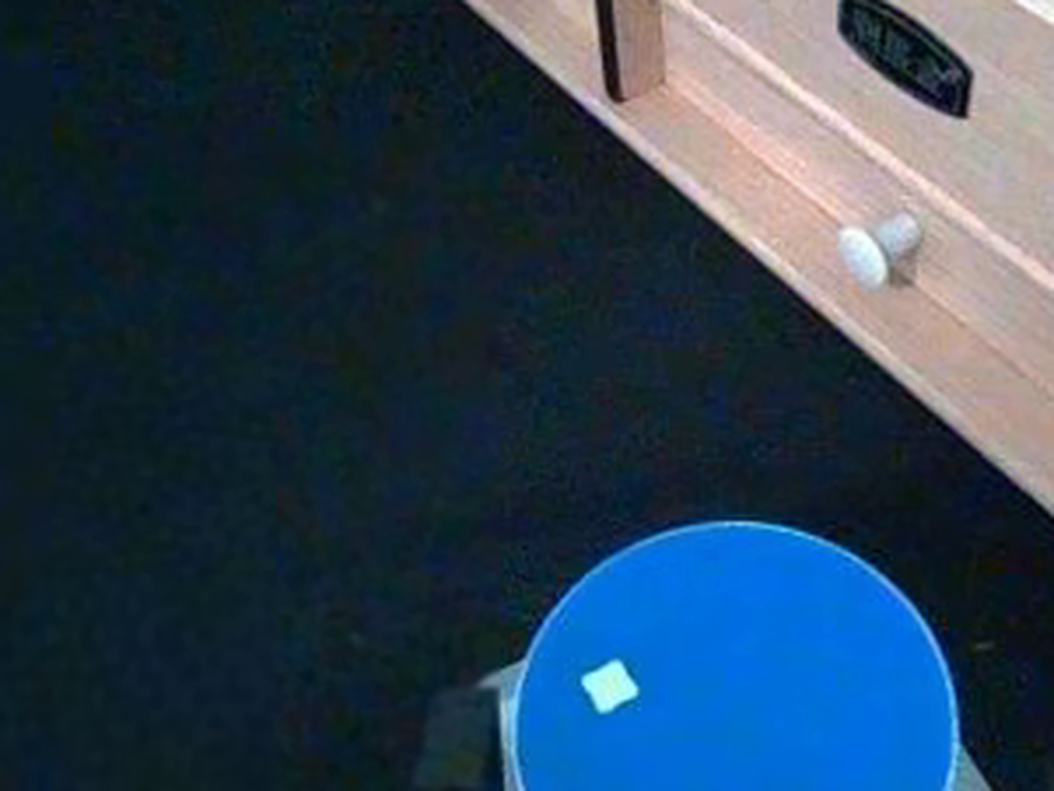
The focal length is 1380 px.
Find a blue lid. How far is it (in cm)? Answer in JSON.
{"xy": [737, 715], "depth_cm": 16.6}
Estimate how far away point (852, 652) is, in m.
0.171
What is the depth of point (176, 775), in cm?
22.1
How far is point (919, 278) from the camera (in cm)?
27.0
